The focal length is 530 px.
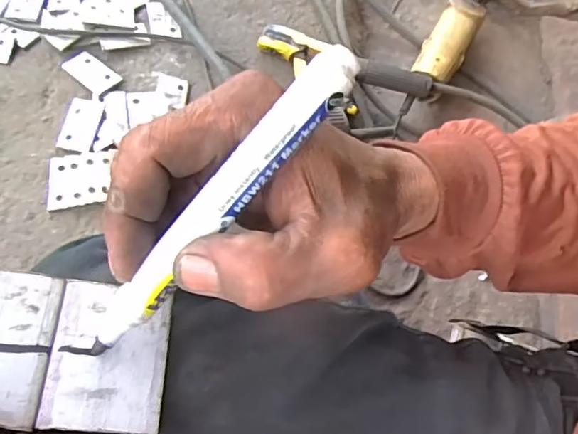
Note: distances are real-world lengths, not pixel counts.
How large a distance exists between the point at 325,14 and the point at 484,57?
0.288 m

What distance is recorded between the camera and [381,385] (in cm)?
23.5

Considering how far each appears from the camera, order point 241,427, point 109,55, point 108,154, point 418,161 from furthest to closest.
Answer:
point 109,55 → point 108,154 → point 418,161 → point 241,427

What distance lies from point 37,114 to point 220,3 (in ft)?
1.036

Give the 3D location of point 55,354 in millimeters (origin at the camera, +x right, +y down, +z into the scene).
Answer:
(-81, 48, 182)

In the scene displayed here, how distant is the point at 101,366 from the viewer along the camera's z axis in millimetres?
186

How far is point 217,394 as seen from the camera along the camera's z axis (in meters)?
0.201

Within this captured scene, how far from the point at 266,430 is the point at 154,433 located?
1.78 inches

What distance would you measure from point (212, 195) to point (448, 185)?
0.110m

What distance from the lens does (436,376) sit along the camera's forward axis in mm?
255

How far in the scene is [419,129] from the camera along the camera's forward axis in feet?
2.676

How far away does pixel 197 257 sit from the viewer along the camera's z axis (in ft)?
0.546

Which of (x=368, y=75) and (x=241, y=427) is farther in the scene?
(x=368, y=75)

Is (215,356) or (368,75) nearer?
(215,356)

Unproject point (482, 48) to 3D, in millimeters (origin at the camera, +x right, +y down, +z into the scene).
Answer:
(333, -290, 903)

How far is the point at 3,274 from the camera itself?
18.5 cm

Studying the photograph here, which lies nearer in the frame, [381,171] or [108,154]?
[381,171]

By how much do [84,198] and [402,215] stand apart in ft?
1.561

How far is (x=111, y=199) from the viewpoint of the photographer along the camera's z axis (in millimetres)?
169

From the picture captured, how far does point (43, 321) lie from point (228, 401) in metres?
0.074

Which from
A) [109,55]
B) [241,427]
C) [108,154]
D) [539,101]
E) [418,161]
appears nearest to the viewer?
[241,427]

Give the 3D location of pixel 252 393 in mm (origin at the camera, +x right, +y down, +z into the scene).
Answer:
(-15, 69, 206)

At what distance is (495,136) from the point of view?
24.5 centimetres
